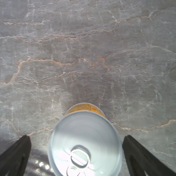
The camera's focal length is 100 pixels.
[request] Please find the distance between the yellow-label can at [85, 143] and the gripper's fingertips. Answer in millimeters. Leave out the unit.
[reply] 10
